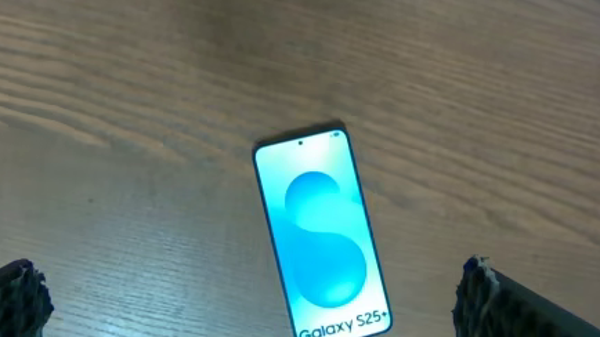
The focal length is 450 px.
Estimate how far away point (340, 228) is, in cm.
33.5
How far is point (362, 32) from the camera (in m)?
0.358
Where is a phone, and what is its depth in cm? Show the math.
Position in the image: (304, 166)
Opposite edges: (274, 248), (370, 225)
Size in the image = √((370 - 274)² + (248 - 225)²) = 99 px
Real size ≈ 7.4 cm
Depth = focal length · real size / size in the image = 450 · 7.4 / 99 = 33.6 cm
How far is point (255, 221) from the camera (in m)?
0.337
